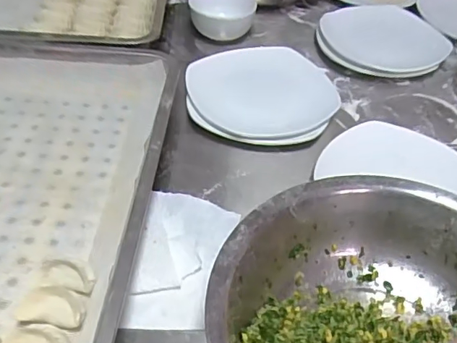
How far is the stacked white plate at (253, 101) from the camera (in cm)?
63.2
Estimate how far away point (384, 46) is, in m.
0.738
